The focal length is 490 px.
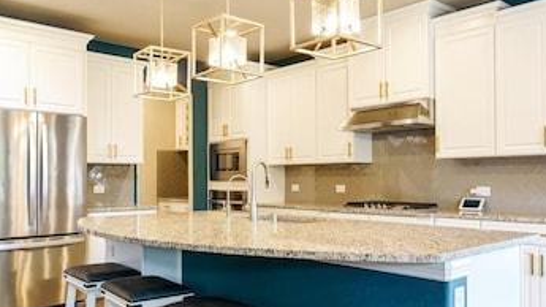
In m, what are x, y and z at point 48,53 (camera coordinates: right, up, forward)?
(-1.97, 0.87, 4.42)

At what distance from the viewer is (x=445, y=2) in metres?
4.24

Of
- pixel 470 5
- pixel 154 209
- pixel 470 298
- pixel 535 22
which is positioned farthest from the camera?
pixel 154 209

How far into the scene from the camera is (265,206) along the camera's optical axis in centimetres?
553

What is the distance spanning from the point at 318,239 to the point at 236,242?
331 millimetres

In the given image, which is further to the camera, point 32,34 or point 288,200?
point 288,200

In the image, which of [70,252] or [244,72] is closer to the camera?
[244,72]

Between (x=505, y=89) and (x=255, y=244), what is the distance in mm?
2750

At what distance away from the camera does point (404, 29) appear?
4.32m

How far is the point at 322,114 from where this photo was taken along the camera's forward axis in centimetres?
507

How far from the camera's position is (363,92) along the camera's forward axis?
4601mm

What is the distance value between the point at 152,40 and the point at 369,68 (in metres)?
2.40

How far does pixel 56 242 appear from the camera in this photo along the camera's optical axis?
4241 millimetres

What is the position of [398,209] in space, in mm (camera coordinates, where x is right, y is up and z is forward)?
(1035, -470, 4067)

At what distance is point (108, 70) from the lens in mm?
5146

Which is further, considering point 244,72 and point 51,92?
point 51,92

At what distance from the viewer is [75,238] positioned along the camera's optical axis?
4355mm

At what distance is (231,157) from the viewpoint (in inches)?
231

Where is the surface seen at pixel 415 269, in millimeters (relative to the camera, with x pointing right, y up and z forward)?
(526, -431, 1799)

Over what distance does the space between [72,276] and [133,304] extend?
0.86m

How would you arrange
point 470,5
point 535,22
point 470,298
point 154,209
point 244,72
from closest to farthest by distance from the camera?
point 470,298
point 244,72
point 535,22
point 470,5
point 154,209

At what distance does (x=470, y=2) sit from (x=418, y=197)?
173 cm

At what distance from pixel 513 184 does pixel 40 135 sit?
391cm
